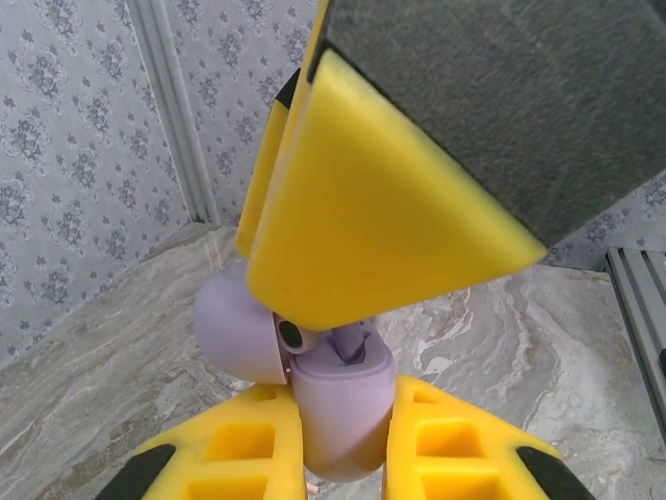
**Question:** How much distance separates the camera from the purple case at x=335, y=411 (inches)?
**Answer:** 2.8 in.

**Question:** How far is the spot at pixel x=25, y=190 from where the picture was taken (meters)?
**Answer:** 0.523 m.

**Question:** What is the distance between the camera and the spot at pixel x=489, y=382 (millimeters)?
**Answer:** 427 mm.

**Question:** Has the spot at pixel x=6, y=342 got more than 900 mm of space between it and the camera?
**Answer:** No.

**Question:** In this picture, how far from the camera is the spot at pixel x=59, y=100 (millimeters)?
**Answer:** 553 mm.

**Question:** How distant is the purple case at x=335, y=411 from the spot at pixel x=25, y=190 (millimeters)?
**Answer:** 615 mm.

